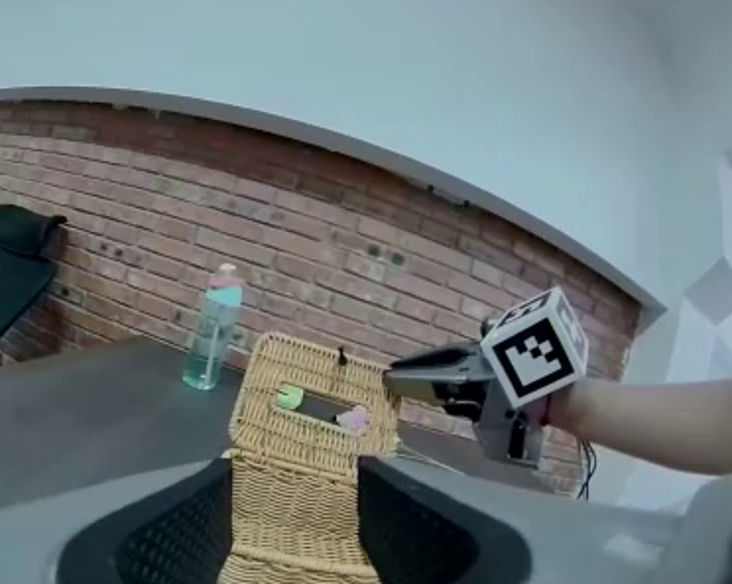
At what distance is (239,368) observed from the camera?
2.538 feet

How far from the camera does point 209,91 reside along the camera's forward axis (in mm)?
653

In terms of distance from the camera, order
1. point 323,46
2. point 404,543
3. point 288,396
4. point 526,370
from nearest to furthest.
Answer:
point 404,543 < point 526,370 < point 288,396 < point 323,46

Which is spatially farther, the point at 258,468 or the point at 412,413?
the point at 412,413

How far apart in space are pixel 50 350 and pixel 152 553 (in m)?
1.168

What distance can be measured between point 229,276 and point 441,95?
0.749 m

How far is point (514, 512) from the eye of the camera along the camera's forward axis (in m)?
0.068

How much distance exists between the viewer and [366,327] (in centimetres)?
85.0

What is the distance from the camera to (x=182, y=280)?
750 mm

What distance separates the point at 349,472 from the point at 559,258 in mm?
1030

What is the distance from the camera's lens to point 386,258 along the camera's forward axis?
2.844ft

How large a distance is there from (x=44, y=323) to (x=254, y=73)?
1.054 meters

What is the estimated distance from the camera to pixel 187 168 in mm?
762

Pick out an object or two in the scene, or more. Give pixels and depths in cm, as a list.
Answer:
- box (309, 573): 15.4 cm

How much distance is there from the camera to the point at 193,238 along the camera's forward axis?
29.97 inches

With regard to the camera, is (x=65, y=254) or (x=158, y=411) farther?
(x=65, y=254)

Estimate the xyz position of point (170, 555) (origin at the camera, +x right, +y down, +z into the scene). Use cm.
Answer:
(-5.2, 7.5, 5.3)

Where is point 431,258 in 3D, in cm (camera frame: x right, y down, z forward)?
(19.6, -10.0, 89.4)
